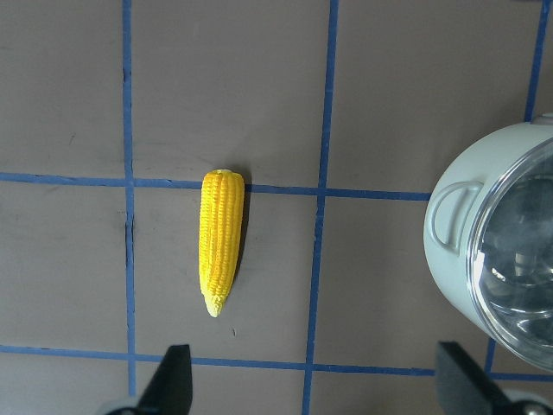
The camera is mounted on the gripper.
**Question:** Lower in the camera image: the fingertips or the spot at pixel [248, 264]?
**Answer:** In the camera image, the fingertips appear lower than the spot at pixel [248, 264].

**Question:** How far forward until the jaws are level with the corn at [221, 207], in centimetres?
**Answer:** 30.0 cm along the approach axis.

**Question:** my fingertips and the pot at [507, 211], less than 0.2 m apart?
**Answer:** No.

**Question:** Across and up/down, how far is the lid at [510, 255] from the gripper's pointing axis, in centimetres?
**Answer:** The gripper should go 25.5 cm to the right and 2.8 cm down.

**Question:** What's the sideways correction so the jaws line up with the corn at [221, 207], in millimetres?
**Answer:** Best guess: 78 mm to the left.

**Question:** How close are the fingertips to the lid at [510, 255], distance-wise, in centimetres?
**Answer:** Approximately 39.4 cm.

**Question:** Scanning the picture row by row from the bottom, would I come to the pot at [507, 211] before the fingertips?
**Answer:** No.

